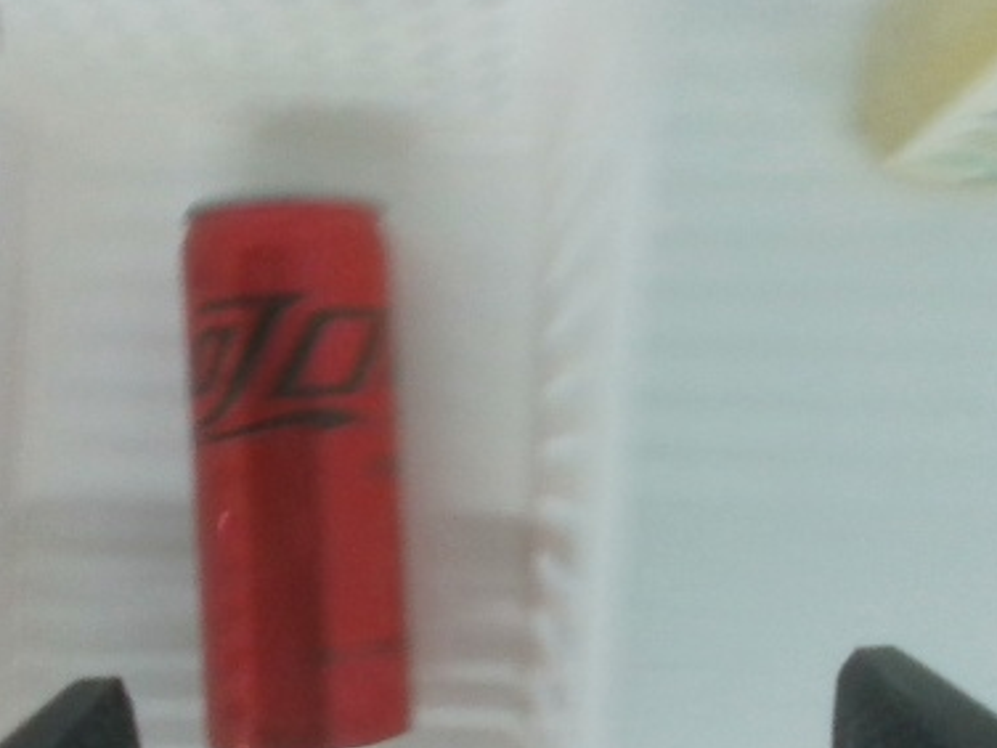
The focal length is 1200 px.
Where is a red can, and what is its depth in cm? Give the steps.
Location: (298, 473)
Endpoints: (198, 482), (396, 472)
Apparent size = sqrt((396 - 198)**2 + (482 - 472)**2) = 198 px
True size ~ 4.7 cm
Depth = focal length * true size / apparent size = 1200 * 4.7 / 198 = 28.5 cm
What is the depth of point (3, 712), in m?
0.335
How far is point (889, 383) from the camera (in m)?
0.346
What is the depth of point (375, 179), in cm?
33.3
